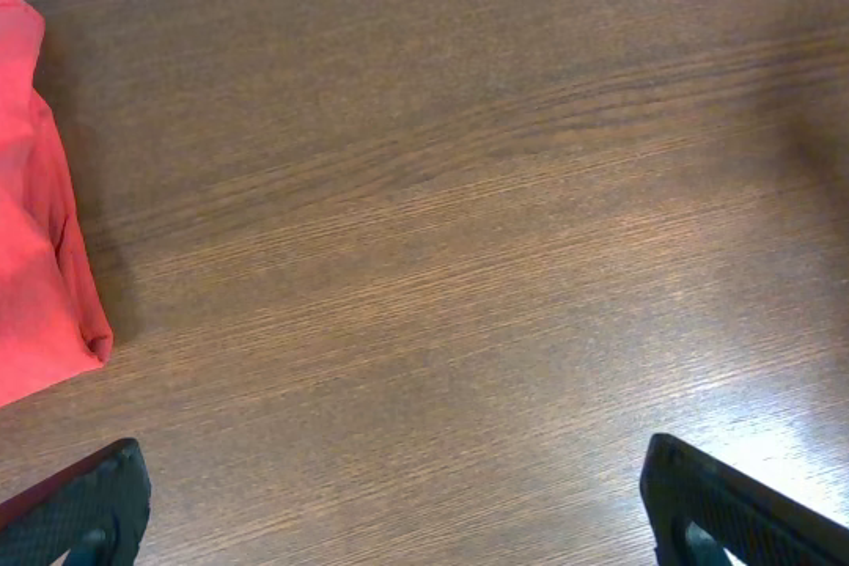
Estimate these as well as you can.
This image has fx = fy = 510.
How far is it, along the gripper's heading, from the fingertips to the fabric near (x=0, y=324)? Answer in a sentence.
Projected onto the approach axis, the distance from the fingertips to the fabric near (x=0, y=324) comes to 0.148 m.

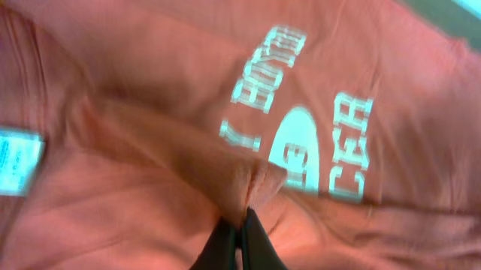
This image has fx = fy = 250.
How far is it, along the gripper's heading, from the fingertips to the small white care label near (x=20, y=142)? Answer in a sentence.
Projected onto the approach axis, the distance from the fingertips to the small white care label near (x=20, y=142) comes to 0.059 m.

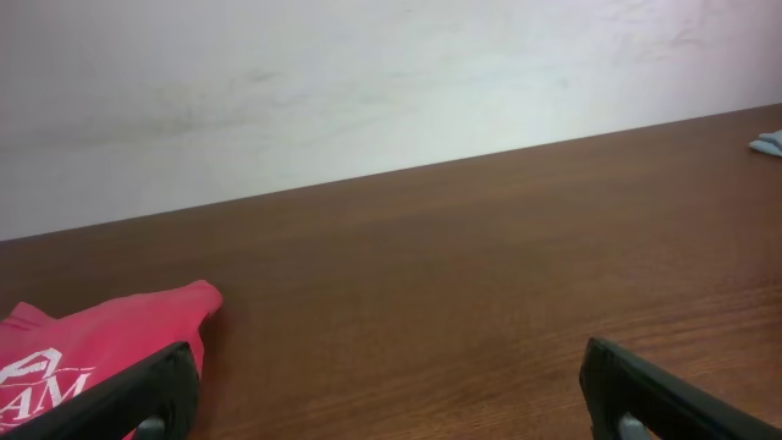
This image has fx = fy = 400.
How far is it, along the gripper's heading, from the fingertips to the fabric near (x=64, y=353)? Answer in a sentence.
Projected onto the approach axis, the distance from the fingertips to the fabric near (x=64, y=353) comes to 0.145 m.

